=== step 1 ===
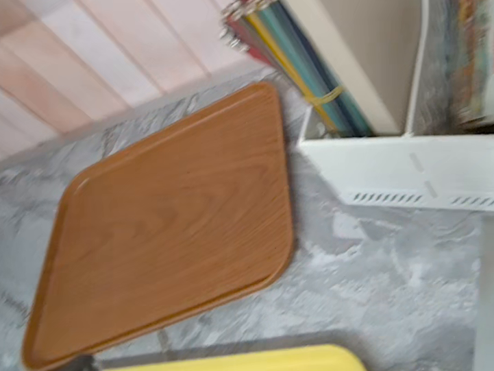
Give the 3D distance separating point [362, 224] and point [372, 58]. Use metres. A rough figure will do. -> 0.16 metres
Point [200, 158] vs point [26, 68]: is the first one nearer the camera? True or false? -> true
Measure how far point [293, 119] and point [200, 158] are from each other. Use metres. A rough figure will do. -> 0.12 metres
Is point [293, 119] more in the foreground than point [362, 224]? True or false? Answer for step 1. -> false
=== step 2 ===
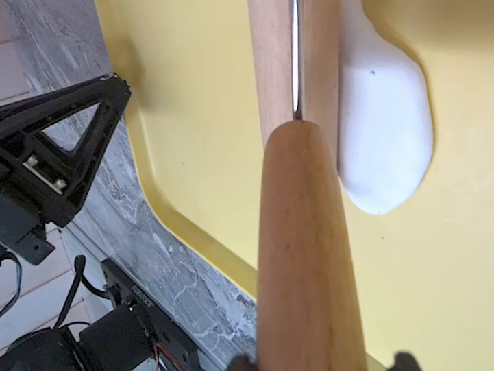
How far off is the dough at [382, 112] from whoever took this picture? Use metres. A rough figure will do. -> 0.16 metres
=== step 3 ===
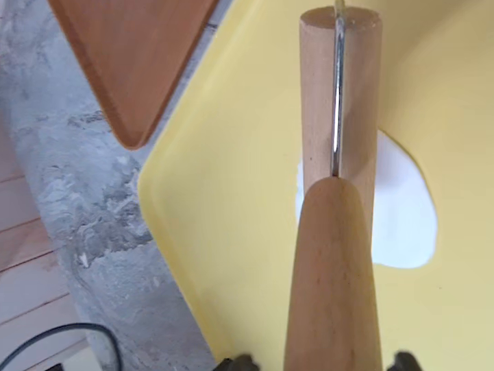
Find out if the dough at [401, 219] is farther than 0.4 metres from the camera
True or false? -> false
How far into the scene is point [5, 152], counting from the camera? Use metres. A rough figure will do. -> 0.80 metres
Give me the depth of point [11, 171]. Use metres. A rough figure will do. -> 0.80 metres
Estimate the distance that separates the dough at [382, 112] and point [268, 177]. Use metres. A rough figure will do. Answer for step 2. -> 0.06 metres
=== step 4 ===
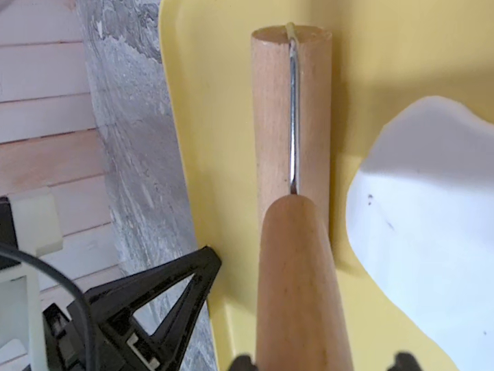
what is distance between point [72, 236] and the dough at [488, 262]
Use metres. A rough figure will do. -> 0.69 metres
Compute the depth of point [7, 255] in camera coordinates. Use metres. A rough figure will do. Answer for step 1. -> 0.68 metres
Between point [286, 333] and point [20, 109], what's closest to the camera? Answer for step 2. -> point [286, 333]
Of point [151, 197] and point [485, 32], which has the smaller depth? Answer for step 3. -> point [485, 32]
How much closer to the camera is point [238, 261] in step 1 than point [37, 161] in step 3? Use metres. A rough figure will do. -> 0.25 metres
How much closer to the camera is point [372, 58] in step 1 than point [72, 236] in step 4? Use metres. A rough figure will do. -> 0.49 metres
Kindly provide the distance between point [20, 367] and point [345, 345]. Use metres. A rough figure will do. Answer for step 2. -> 0.46 metres
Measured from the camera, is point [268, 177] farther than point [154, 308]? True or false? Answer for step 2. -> false
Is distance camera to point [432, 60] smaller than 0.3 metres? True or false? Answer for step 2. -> true
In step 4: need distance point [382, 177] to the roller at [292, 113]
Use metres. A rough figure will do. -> 0.04 metres
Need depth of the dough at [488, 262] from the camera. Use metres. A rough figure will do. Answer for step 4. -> 0.14 metres
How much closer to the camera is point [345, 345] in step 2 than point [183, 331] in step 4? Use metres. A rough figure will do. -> 0.23 metres
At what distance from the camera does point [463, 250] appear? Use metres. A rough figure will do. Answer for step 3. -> 0.21 metres
